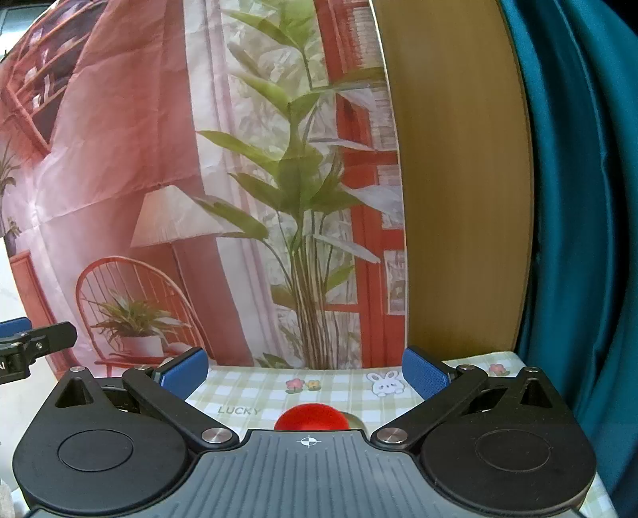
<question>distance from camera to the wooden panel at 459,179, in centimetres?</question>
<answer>52.5</answer>
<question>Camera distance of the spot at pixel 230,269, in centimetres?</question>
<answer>64.7</answer>
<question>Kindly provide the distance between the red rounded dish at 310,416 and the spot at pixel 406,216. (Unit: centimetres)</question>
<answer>42.1</answer>
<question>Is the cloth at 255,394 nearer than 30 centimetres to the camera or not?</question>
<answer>No</answer>
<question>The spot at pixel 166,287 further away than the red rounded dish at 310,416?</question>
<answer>Yes</answer>
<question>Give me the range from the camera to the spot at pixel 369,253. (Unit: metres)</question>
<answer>0.601</answer>
